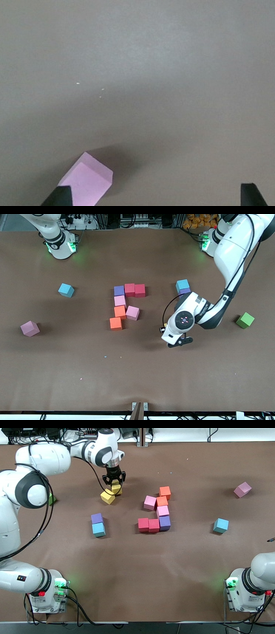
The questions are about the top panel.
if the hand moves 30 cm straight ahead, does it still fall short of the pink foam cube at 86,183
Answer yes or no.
No
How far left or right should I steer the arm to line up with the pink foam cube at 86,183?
Left by 11.9 cm
